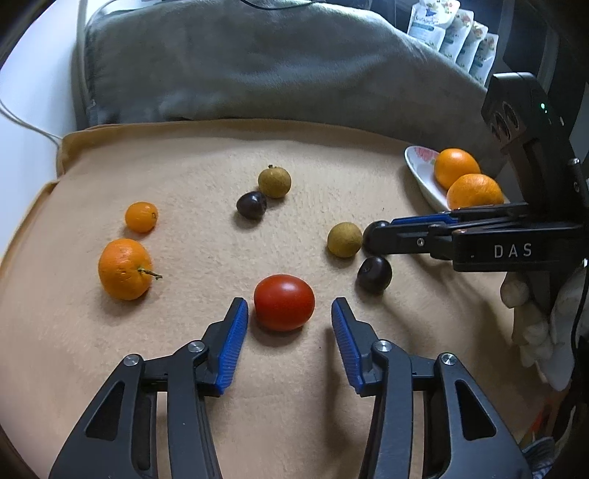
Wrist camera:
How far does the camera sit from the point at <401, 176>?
~0.256 meters
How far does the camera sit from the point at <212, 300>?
~0.127 meters
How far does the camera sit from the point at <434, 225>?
~0.109 meters
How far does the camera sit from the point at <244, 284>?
~0.137 meters
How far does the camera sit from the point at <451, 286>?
~0.160 meters
